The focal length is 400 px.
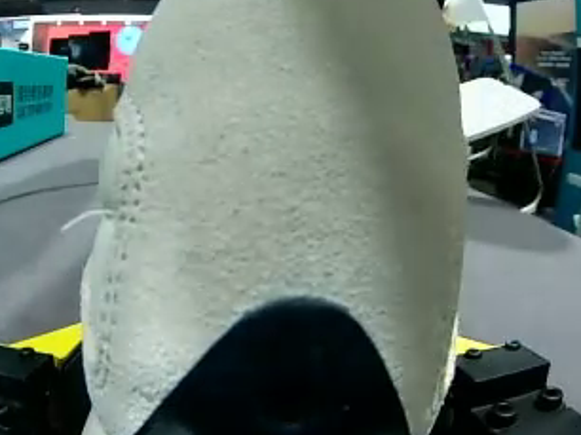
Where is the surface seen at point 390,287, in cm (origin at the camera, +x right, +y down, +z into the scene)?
(1.5, 1.0, 5.7)

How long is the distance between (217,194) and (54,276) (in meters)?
0.176

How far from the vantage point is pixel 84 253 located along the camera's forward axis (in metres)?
0.215

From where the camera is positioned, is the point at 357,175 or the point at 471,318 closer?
the point at 357,175

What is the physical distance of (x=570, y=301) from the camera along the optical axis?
20.4 centimetres

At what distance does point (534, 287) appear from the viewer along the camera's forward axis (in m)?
0.224

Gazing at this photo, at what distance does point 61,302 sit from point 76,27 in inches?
226.69

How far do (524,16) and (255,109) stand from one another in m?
5.418

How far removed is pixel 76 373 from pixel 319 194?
0.068 m

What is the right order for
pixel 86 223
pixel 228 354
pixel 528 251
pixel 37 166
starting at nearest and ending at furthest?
pixel 228 354 → pixel 86 223 → pixel 528 251 → pixel 37 166

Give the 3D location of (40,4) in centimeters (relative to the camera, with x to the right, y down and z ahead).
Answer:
(-342.4, -287.1, 417.3)

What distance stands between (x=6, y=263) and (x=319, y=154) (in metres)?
0.209

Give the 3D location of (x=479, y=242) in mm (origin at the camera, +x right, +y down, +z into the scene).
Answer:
(156, 23, 306)

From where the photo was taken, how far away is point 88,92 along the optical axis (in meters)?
2.825

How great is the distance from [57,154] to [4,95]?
11.6 centimetres

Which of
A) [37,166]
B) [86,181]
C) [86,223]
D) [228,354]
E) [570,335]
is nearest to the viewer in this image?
[228,354]

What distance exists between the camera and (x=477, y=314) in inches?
7.60

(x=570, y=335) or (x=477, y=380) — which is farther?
(x=570, y=335)

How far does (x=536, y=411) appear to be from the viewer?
0.201 feet

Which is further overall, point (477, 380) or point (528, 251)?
point (528, 251)

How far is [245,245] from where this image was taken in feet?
0.177

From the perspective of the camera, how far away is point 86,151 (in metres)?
0.509

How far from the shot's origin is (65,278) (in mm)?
184
